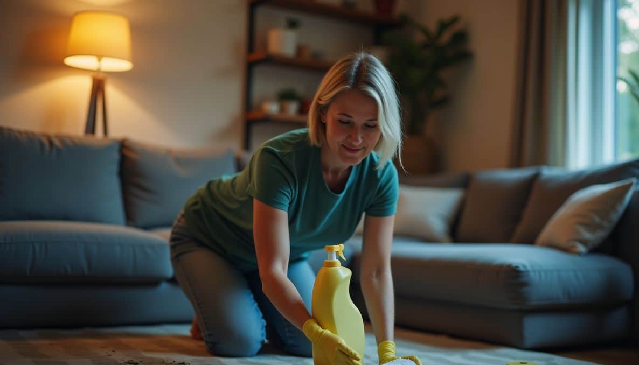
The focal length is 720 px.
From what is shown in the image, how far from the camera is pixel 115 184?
3.38 metres

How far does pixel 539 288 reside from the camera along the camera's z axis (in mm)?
2450

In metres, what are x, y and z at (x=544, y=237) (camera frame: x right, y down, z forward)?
(0.92, 0.22, 2.91)

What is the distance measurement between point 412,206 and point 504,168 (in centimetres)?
76

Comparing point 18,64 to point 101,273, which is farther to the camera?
point 18,64

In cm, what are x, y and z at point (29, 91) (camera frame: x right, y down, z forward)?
(-150, -47, 374)

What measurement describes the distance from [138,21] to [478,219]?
2.17 meters

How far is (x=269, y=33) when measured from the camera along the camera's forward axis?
14.0 ft

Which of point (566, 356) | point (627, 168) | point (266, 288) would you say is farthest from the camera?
point (627, 168)

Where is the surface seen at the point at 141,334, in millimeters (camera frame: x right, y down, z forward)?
(-647, 554, 2617)

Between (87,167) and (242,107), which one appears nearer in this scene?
(87,167)

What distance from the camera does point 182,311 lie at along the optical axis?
2926mm

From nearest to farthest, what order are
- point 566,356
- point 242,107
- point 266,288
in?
point 266,288 → point 566,356 → point 242,107

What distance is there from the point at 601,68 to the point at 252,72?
2016 mm

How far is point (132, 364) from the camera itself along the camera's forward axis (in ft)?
6.34

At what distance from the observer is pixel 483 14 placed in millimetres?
4333

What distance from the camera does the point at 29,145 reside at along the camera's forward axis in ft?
10.4

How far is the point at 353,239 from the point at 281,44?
4.44 feet

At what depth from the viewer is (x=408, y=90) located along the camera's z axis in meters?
4.42

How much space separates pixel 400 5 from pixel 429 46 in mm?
723

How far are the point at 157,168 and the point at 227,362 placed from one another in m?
1.66

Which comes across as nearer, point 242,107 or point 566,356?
point 566,356

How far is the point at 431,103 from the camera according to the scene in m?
4.44
